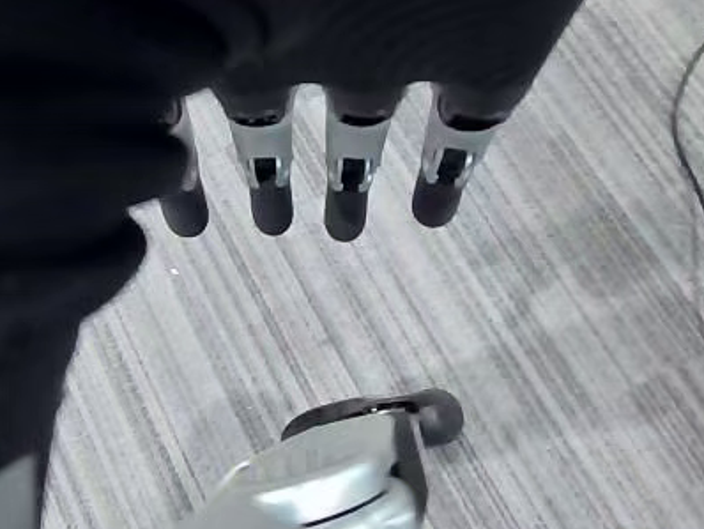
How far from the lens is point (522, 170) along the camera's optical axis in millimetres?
647

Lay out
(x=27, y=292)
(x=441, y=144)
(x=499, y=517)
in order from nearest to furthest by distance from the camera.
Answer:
(x=27, y=292), (x=441, y=144), (x=499, y=517)

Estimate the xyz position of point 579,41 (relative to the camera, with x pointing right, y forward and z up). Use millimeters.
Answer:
(258, 676, 256)

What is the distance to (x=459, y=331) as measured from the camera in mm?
613

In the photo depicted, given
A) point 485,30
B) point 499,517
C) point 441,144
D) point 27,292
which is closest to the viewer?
point 27,292

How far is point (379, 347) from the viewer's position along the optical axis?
24.05 inches

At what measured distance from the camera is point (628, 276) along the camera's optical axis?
0.622m

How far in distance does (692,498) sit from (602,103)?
417 millimetres

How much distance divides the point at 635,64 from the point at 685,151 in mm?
112

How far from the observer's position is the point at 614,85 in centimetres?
66.5

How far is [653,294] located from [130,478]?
0.598 m

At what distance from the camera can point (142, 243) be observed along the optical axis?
0.237 feet

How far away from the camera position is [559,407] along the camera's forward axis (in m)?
0.596

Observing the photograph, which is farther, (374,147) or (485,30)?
(374,147)

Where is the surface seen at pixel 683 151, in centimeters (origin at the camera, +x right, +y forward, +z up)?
(35.4, 64.8, 12.2)

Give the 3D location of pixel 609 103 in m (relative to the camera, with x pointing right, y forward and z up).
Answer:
(0.284, 0.660, 0.179)

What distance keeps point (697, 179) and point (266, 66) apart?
672 millimetres

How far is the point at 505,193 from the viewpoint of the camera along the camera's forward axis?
0.641 meters

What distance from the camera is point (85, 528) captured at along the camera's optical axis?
60.5 cm

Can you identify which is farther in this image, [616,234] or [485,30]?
[616,234]

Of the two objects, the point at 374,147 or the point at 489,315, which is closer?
the point at 374,147

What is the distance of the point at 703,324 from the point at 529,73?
0.604 meters
